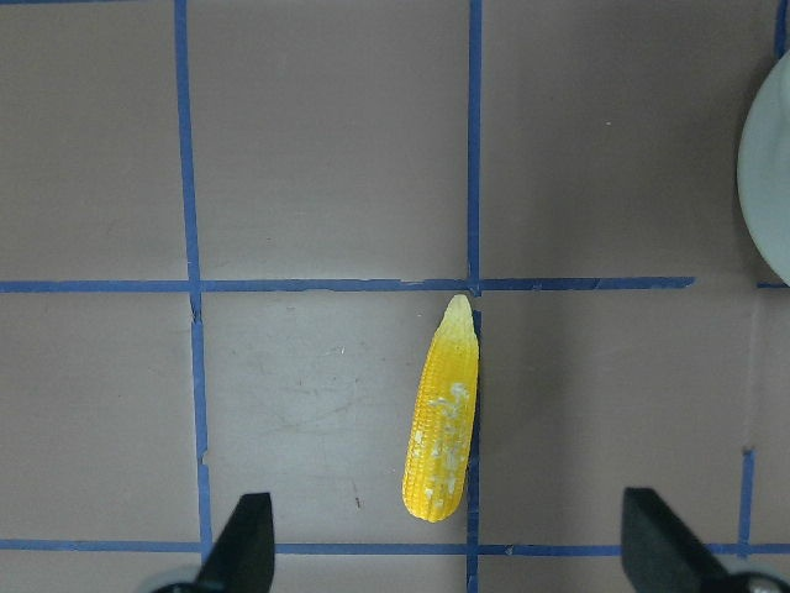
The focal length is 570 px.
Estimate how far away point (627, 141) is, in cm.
46.8
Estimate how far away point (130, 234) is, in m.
0.489
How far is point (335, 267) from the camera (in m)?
0.488
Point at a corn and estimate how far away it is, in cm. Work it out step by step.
Pixel: (437, 456)
Endpoints: (427, 520), (463, 295)
Span in the image = sqrt((463 - 427)^2 + (520 - 295)^2) = 228 px
Physical span ≈ 18.4 cm
Distance = focal length * physical span / span in the image = 570 * 18.4 / 228 = 46.0 cm
